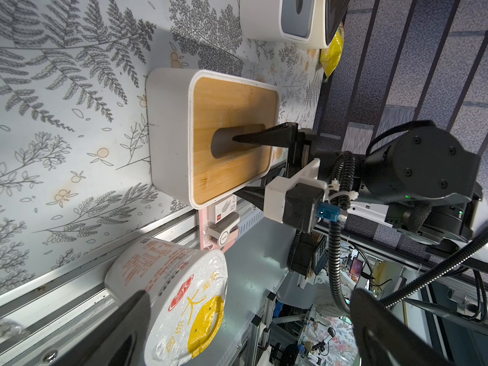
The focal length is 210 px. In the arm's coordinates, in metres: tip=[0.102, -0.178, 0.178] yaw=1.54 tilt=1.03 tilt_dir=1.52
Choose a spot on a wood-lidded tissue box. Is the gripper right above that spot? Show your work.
Wood-lidded tissue box: at (202, 104)
Going straight down, the gripper lands at: (77, 198)
Error right in the picture ≈ 0.090 m
Error up in the picture ≈ 0.061 m
Picture right, in the arm's axes = (cos(yaw), sin(yaw)) = (cos(1.54), sin(1.54)) = (0.031, 1.000)
Picture up, in the arm's axes = (-sin(yaw), cos(yaw)) = (-1.000, 0.031)
Move = error right · picture right + error up · picture up = 0.090 · (0.031, 1.000) + 0.061 · (-1.000, 0.031) = (-0.058, 0.092) m
Target = tip + move = (0.102, -0.178) + (-0.058, 0.092) = (0.044, -0.086) m
Length of the move = √((-0.058)² + 0.092²) = 0.109 m
Lined up (within 0.02 m)? 0.109 ≥ 0.02, so no
